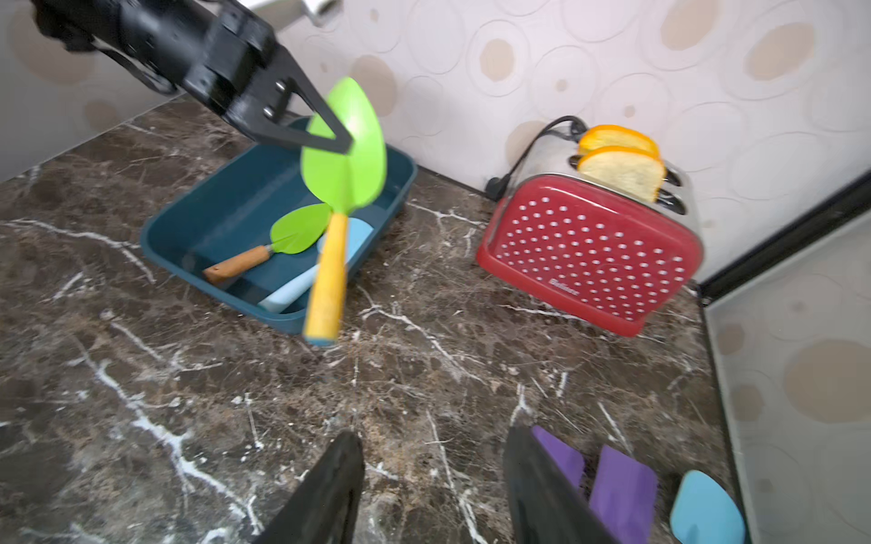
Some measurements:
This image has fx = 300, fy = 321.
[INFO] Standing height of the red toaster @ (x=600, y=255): 0.194 metres
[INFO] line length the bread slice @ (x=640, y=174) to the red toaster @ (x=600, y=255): 0.101 metres
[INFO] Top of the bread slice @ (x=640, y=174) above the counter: 0.228 metres
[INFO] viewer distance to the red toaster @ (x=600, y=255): 0.399 metres
